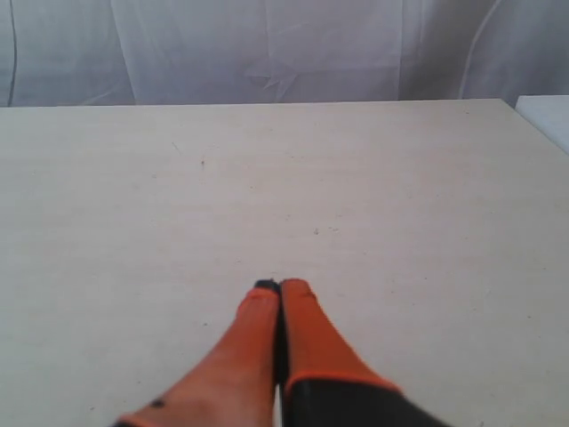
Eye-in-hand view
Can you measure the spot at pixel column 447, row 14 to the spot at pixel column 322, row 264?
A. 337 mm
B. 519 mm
B.

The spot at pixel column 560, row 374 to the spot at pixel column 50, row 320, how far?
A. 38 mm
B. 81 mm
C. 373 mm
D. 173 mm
C.

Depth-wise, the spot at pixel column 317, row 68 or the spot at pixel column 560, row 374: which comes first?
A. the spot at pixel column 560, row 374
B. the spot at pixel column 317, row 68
A.

